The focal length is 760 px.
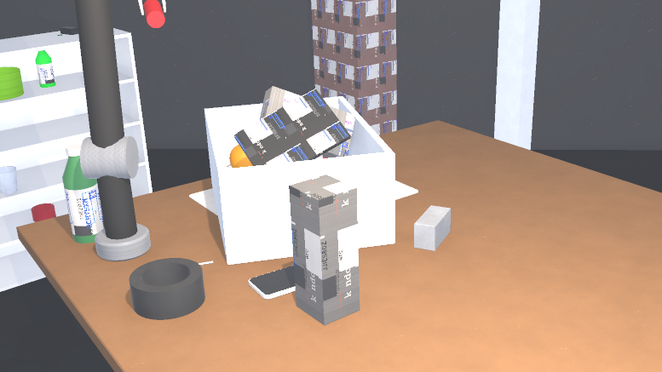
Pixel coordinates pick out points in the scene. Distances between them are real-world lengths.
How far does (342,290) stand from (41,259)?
58.6 cm

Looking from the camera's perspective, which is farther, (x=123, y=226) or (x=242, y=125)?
(x=242, y=125)

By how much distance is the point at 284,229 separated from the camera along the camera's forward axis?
1.311 meters

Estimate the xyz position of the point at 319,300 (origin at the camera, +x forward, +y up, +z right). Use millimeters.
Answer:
(1112, -166, -16)

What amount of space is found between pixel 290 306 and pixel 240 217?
0.195m

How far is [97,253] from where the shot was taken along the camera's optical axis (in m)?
1.359

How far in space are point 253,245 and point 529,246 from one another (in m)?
0.481

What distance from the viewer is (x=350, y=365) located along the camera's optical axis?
102.6 centimetres

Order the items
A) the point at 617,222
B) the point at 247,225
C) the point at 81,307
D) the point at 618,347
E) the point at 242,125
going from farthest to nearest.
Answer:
the point at 242,125 > the point at 617,222 > the point at 247,225 > the point at 81,307 > the point at 618,347

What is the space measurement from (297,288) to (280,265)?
0.154 m

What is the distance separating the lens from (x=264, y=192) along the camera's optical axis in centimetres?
127.9

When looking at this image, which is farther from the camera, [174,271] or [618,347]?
[174,271]

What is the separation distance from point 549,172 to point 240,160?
0.670 m

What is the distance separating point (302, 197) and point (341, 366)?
239 millimetres

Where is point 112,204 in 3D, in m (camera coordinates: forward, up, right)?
(1.320, -0.032, -0.377)

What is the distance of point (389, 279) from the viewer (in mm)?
1245

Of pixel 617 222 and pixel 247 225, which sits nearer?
pixel 247 225

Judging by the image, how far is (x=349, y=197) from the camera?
108.0cm

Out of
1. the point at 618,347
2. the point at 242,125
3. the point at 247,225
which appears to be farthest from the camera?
the point at 242,125

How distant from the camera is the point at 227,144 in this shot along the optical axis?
163.9 centimetres

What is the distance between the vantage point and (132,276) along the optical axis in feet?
3.890

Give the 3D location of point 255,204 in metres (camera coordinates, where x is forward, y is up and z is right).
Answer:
(1.283, -0.031, -0.127)

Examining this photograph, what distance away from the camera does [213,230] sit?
1450mm
